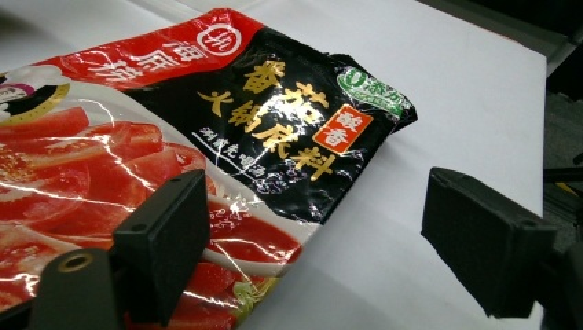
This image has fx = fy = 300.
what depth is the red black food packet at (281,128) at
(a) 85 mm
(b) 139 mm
b
